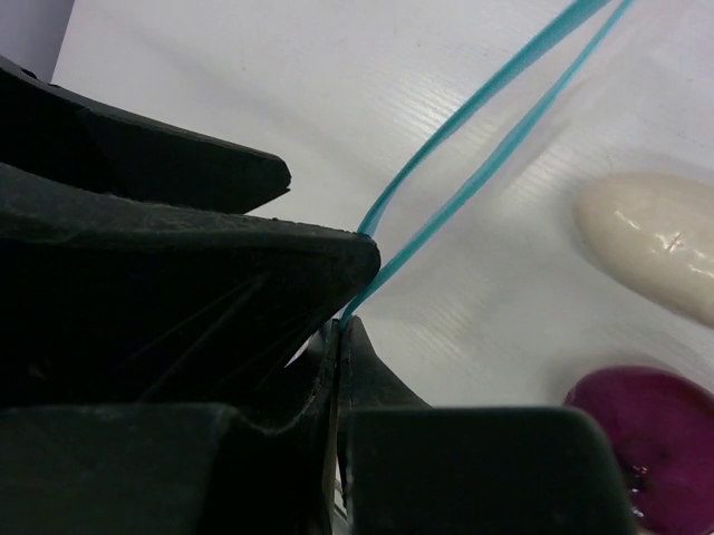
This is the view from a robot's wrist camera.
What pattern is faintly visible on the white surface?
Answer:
The white surface shows faint, fine parallel lines in places.
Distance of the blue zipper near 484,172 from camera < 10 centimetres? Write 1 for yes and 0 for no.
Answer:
0
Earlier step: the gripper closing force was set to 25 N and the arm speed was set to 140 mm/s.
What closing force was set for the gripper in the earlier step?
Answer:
25 N
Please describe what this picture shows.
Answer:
Black gripper fingers are positioned at a pair of teal strips above a white surface, with a glossy cream rounded object and a glossy purple rounded object at the right.
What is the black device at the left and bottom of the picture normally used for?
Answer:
It is a gripper, which is normally used for grasping and holding objects.
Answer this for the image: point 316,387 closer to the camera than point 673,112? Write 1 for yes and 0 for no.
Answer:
1
